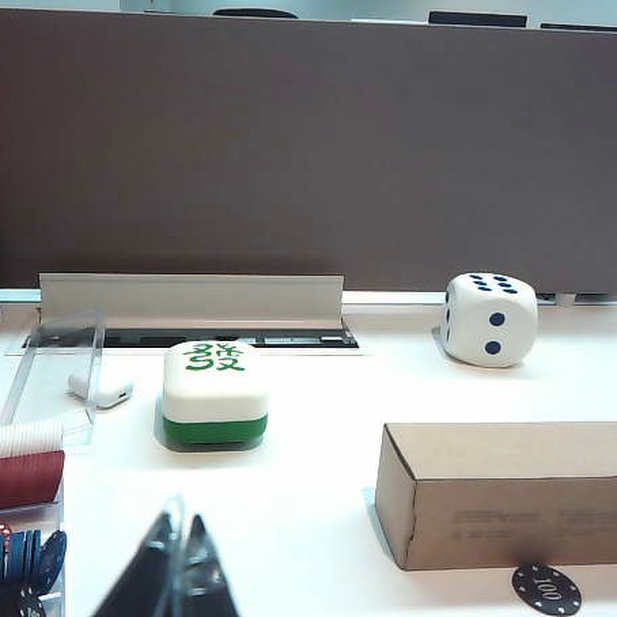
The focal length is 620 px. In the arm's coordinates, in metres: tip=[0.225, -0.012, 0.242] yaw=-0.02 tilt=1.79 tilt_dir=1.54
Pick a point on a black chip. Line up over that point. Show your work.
Black chip: pixel (545, 589)
Going straight down, the gripper lands: below the image
Gap right in the image ≈ 0.191 m
Gap up in the image ≈ 0.227 m
Image right, in the arm's axes = (cos(yaw), sin(yaw)) = (cos(-0.02), sin(-0.02)) = (1.000, -0.020)
Image up, in the arm's axes = (-sin(yaw), cos(yaw)) = (0.020, 1.000)
Move = gap right * image right + gap up * image up = 0.191 * (1.000, -0.020) + 0.227 * (0.020, 1.000) = (0.196, 0.223) m
Target = tip + move = (0.225, -0.012) + (0.196, 0.223) = (0.421, 0.211) m
Length of the move = sqrt(0.196^2 + 0.223^2) = 0.297 m
Already lined up (within 0.02 m)? 0.297 >= 0.02, so no
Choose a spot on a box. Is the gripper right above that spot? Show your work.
Box: pixel (555, 494)
Going straight down, the gripper lands: below the image
Gap right in the image ≈ 0.197 m
Gap up in the image ≈ 0.246 m
Image right, in the arm's axes = (cos(yaw), sin(yaw)) = (cos(-0.02), sin(-0.02)) = (1.000, -0.020)
Image up, in the arm's axes = (-sin(yaw), cos(yaw)) = (0.020, 1.000)
Move = gap right * image right + gap up * image up = 0.197 * (1.000, -0.020) + 0.246 * (0.020, 1.000) = (0.202, 0.242) m
Target = tip + move = (0.225, -0.012) + (0.202, 0.242) = (0.427, 0.230) m
Length of the move = sqrt(0.202^2 + 0.242^2) = 0.315 m
Lined up (within 0.02 m)? 0.315 >= 0.02, so no
